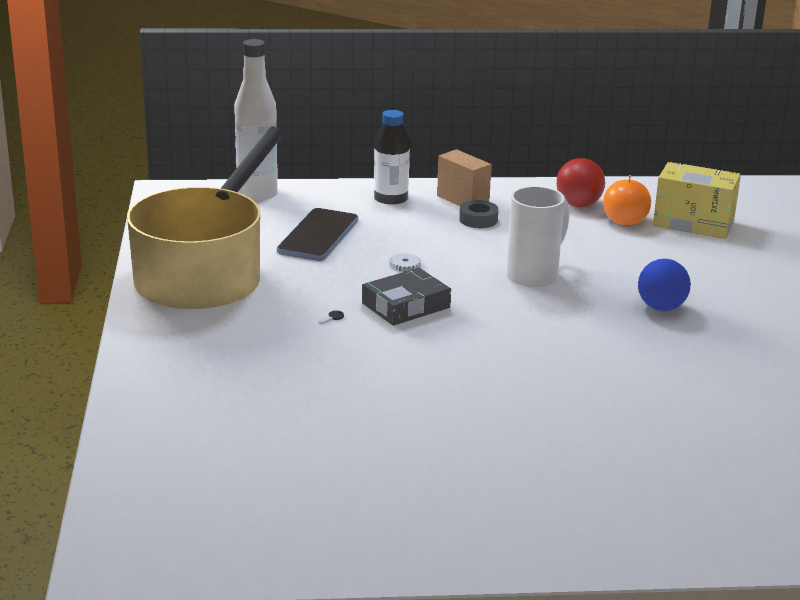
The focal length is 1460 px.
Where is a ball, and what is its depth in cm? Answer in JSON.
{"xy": [581, 182], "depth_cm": 211.2}
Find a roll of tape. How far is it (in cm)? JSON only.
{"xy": [478, 214], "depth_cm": 208.1}
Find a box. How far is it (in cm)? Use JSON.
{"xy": [406, 296], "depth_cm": 183.6}
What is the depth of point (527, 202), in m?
1.943
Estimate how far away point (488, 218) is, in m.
2.081
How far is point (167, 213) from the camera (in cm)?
195.5
